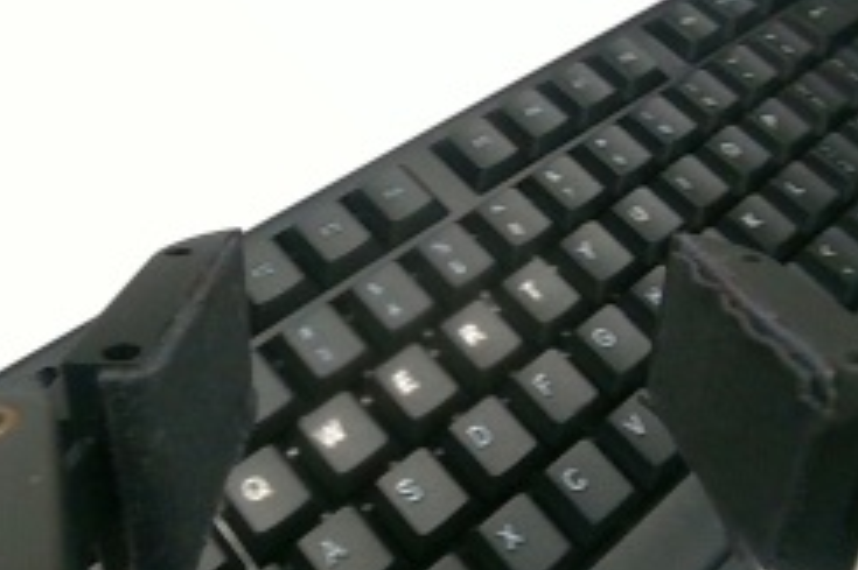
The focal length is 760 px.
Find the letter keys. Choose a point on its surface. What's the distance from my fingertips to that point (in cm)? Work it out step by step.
Where the fingertips would meet: pixel (436, 327), depth ≈ 10.8 cm
Letter keys: pixel (414, 389), depth ≈ 15.7 cm
Forward = object depth - fingertip depth = 15.7 - 10.8 = 4.9 cm
Right of the fingertips ≈ -0.2 cm
Down from the fingertips ≈ 1.1 cm
Straight-line distance = √(forward² + right² + down²) = √(4.9² + (-0.2)² + 1.1²) = 5.0 cm
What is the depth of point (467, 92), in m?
0.231
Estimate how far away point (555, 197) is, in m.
0.185
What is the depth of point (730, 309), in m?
0.094
